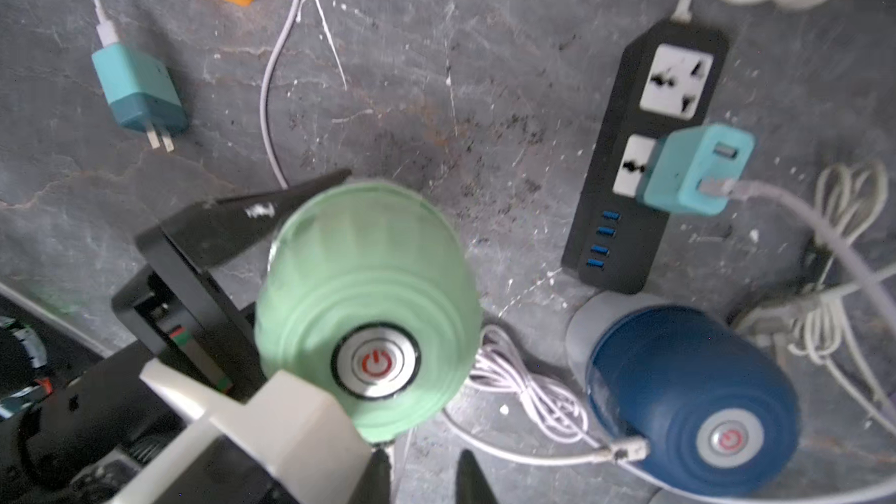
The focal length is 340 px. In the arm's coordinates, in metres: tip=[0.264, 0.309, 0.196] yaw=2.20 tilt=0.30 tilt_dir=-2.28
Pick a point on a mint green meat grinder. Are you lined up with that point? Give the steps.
Mint green meat grinder: pixel (367, 304)
Where the gripper would land: (433, 412)
Offset right in the picture ~ -0.019 m
Offset up in the picture ~ 0.040 m
Picture right, in the arm's axes = (cos(yaw), sin(yaw)) = (cos(2.20), sin(2.20)) = (-0.589, 0.808)
Picture up, in the arm's axes = (-sin(yaw), cos(yaw)) = (-0.808, -0.589)
Move = offset right * picture right + offset up * picture up = -0.019 * (-0.589, 0.808) + 0.040 * (-0.808, -0.589) = (-0.021, -0.039) m
Goal = tip + move = (0.264, 0.309) + (-0.021, -0.039) = (0.243, 0.270) m
Distance to move = sqrt((-0.021)**2 + (-0.039)**2) = 0.044 m
Lined up (within 0.02 m)? 0.044 >= 0.02, so no
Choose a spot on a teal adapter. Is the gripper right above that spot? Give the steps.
Teal adapter: pixel (692, 170)
Where the gripper would land: (433, 412)
Offset right in the picture ~ 0.130 m
Offset up in the picture ~ 0.086 m
Picture right, in the arm's axes = (cos(yaw), sin(yaw)) = (cos(2.20), sin(2.20)) = (-0.589, 0.808)
Picture up, in the arm's axes = (-sin(yaw), cos(yaw)) = (-0.808, -0.589)
Move = offset right * picture right + offset up * picture up = 0.130 * (-0.589, 0.808) + 0.086 * (-0.808, -0.589) = (-0.146, 0.054) m
Goal = tip + move = (0.264, 0.309) + (-0.146, 0.054) = (0.118, 0.363) m
Distance to move = sqrt((-0.146)**2 + 0.054**2) = 0.156 m
Lined up (within 0.02 m)? 0.156 >= 0.02, so no
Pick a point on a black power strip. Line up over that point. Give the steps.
Black power strip: pixel (634, 174)
Where the gripper would land: (433, 412)
Offset right in the picture ~ 0.123 m
Offset up in the picture ~ 0.087 m
Picture right, in the arm's axes = (cos(yaw), sin(yaw)) = (cos(2.20), sin(2.20)) = (-0.589, 0.808)
Picture up, in the arm's axes = (-sin(yaw), cos(yaw)) = (-0.808, -0.589)
Move = offset right * picture right + offset up * picture up = 0.123 * (-0.589, 0.808) + 0.087 * (-0.808, -0.589) = (-0.143, 0.048) m
Goal = tip + move = (0.264, 0.309) + (-0.143, 0.048) = (0.121, 0.357) m
Distance to move = sqrt((-0.143)**2 + 0.048**2) = 0.151 m
Lined up to begin with (within 0.02 m)? 0.151 >= 0.02, so no
